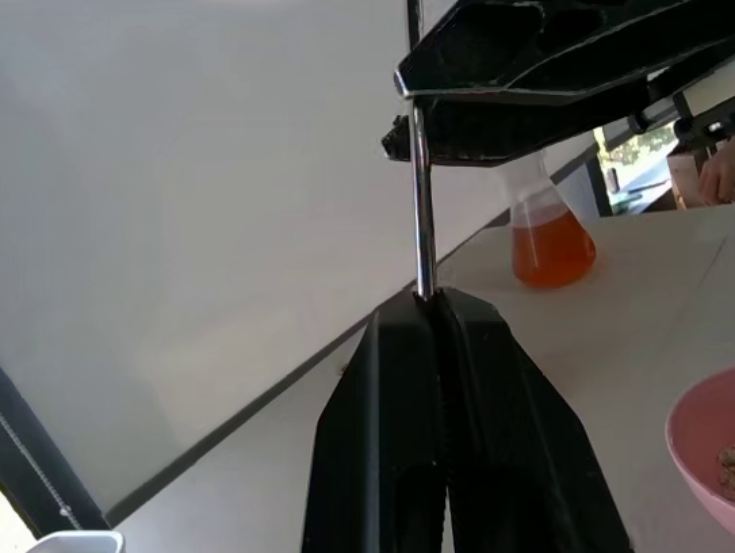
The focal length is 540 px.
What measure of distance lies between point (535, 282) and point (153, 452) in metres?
0.53

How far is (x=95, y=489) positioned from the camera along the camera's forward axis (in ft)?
2.17

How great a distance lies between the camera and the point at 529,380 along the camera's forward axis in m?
0.07

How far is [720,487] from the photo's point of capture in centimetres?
29.6

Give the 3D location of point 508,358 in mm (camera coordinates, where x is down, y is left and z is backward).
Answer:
(11, -18, -71)

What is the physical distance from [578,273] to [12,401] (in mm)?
663

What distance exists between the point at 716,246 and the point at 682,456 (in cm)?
36.6

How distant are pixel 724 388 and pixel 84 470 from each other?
0.67 meters

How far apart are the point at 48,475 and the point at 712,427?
0.67 meters

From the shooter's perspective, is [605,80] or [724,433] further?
[724,433]

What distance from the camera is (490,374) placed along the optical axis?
6.8cm

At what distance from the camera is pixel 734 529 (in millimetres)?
253

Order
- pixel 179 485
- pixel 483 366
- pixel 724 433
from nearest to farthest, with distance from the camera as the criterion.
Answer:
pixel 483 366, pixel 724 433, pixel 179 485

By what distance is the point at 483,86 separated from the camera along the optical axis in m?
0.08

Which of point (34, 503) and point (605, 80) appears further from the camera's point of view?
point (34, 503)

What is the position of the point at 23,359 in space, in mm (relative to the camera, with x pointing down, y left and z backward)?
(97, 401, -626)

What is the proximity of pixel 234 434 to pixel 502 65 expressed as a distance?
23.77 inches

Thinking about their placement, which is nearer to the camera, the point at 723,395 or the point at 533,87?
the point at 533,87

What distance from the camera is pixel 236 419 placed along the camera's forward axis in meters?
0.77

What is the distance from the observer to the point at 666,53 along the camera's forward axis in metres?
0.08

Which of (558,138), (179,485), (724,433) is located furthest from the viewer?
(179,485)

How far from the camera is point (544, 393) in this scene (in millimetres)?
67

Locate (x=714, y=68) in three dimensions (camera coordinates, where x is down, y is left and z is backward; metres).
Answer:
(-0.033, -0.055, -0.084)
